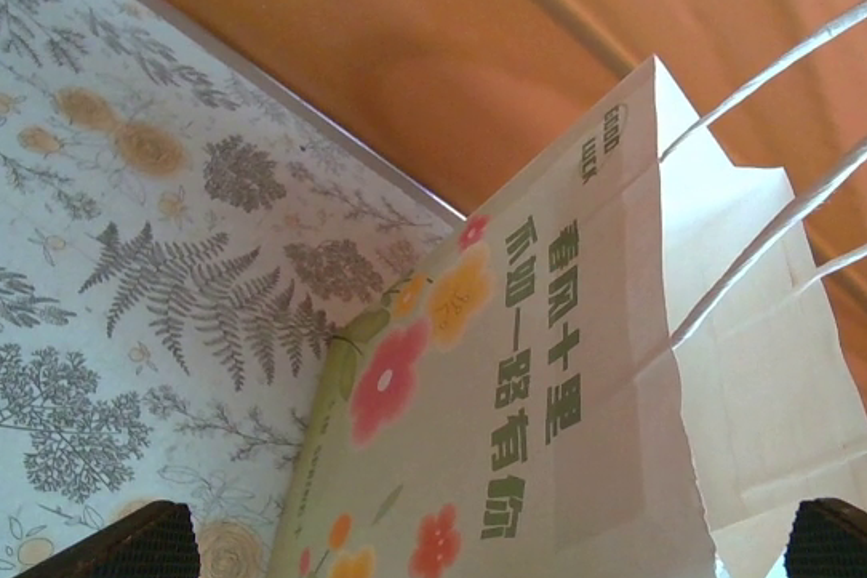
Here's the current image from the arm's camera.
remaining gripper advance to the paper bag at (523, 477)? Reply in plain English.
Answer:
Along the gripper's pointing direction, the paper bag lies ahead of the fingertips by 76 millimetres.
How big is the sideways gap from the hand to the paper bag, and which way? Reply in plain English.
Answer:
The lateral offset of the paper bag from the gripper fingertips is 11 millimetres right.
